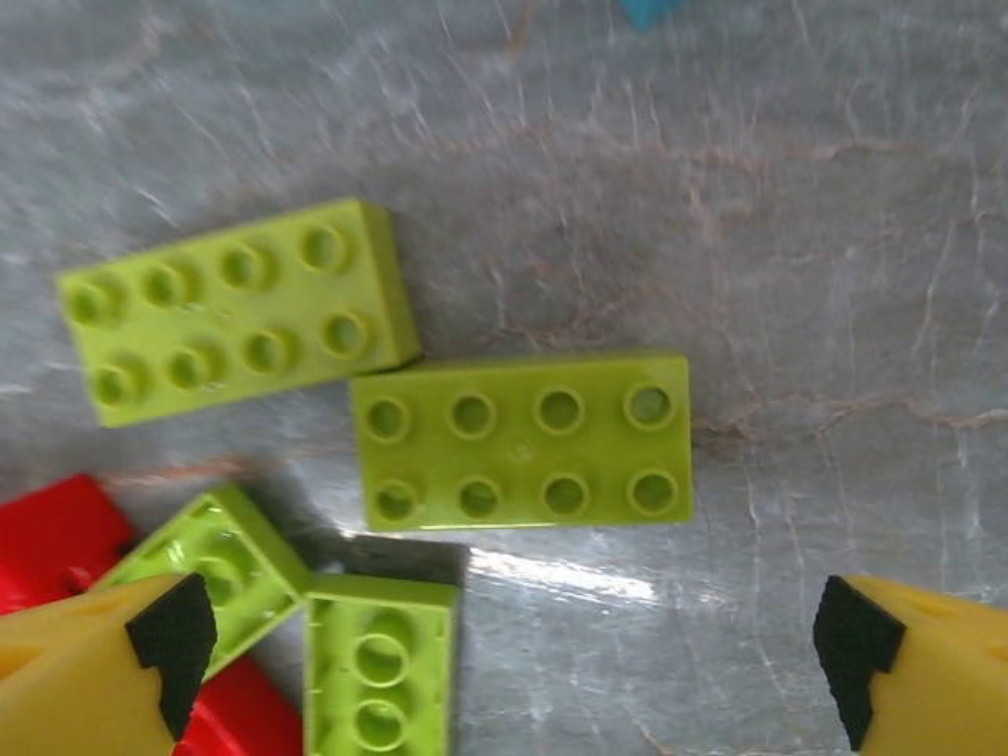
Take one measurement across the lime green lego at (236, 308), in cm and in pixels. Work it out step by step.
Physical span: about 3.2 cm
Opposite edges: (219, 232), (257, 395)
Span in pixels = sqrt((257 - 219)^2 + (395 - 232)^2) = 167 px
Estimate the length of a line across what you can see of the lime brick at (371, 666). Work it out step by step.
Physical span: about 3.2 cm
Opposite edges: (307, 664), (451, 670)
Span in pixels = sqrt((451 - 307)^2 + (670 - 664)^2) = 144 px
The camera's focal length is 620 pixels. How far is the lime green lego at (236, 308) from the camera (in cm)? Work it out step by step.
Distance = focal length * physical span / span in pixels = 620 * 3.2 / 167 = 11.9 cm
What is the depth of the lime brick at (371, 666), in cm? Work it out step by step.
Distance = focal length * physical span / span in pixels = 620 * 3.2 / 144 = 13.8 cm
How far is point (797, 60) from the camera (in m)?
0.119
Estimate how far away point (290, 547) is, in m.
0.140
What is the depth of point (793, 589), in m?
0.135
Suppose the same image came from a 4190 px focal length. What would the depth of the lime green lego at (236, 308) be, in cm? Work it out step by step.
Distance = focal length * physical span / span in pixels = 4190 * 3.2 / 167 = 80.3 cm
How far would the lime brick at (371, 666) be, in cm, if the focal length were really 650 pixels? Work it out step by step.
Distance = focal length * physical span / span in pixels = 650 * 3.2 / 144 = 14.4 cm
